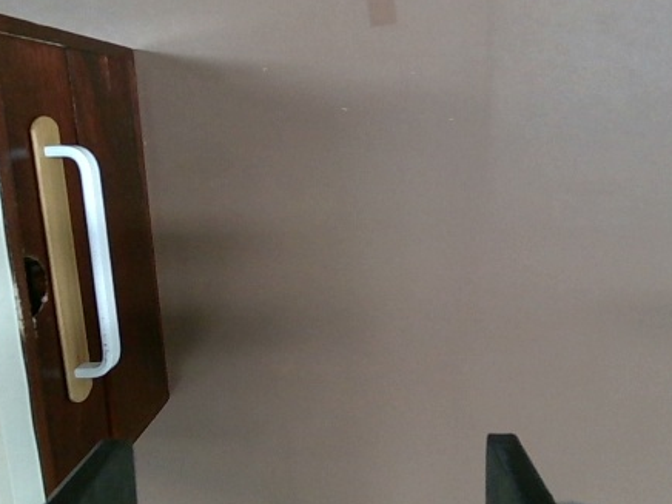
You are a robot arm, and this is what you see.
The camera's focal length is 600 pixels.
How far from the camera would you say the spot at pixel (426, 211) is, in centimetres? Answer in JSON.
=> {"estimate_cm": 54.8}
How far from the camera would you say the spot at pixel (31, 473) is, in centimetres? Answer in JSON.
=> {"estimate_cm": 39.5}
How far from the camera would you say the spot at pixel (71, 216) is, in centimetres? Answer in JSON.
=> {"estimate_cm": 43.1}
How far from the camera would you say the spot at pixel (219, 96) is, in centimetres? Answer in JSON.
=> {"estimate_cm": 54.9}
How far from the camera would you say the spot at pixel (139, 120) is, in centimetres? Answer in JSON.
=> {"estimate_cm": 55.7}
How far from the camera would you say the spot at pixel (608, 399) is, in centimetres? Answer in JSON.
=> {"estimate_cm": 56.7}
